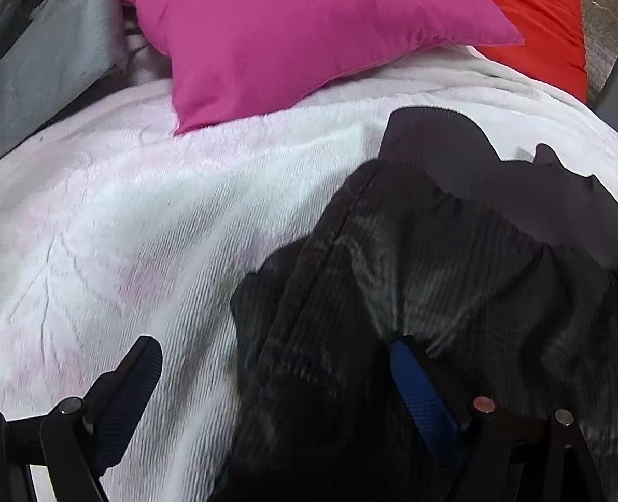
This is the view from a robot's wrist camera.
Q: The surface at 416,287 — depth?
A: Roughly 124 mm.
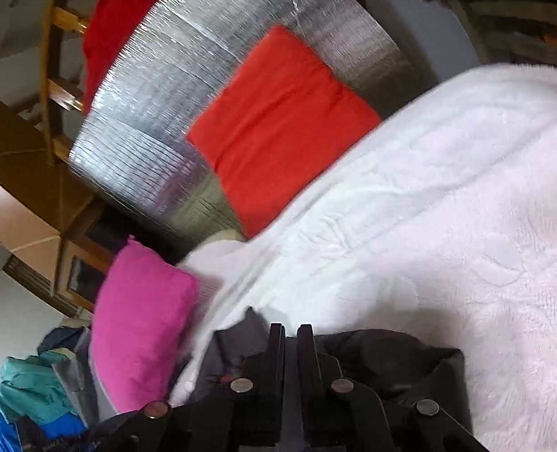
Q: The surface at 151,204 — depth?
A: Roughly 915 mm.
